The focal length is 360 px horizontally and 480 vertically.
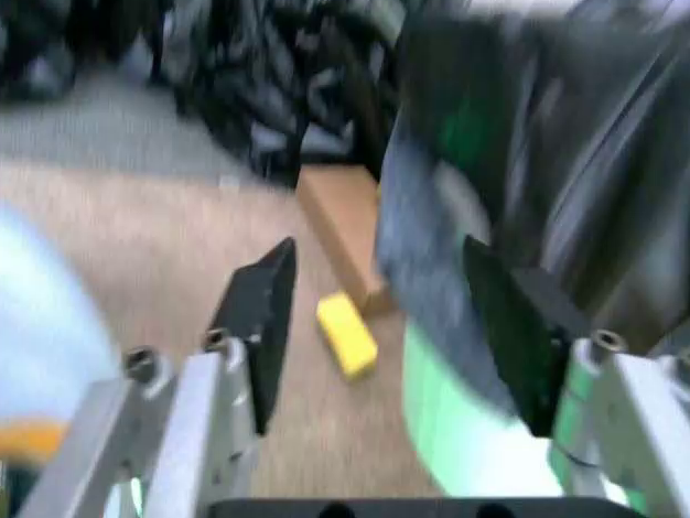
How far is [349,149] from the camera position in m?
0.825

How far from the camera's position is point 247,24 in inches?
30.37

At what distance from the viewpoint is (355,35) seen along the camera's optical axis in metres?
0.750

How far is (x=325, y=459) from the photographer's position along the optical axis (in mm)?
480

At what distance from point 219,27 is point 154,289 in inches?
19.39

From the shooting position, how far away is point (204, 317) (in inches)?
20.97

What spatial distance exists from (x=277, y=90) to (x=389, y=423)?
576 millimetres

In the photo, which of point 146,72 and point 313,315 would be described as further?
point 146,72

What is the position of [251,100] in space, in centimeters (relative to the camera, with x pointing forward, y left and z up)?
(79.7, 21.0, 26.7)

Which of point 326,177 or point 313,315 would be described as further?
point 326,177

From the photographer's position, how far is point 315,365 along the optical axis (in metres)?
0.568

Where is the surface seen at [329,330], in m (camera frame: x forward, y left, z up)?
(0.594, 0.027, -0.088)

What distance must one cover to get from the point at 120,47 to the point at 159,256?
455 millimetres

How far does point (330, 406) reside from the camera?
53.6 centimetres

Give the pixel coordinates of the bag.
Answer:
[543,137]

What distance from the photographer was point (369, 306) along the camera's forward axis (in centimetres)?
65.4

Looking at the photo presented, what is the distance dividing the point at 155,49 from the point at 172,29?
0.053 metres

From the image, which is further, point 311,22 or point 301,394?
point 311,22
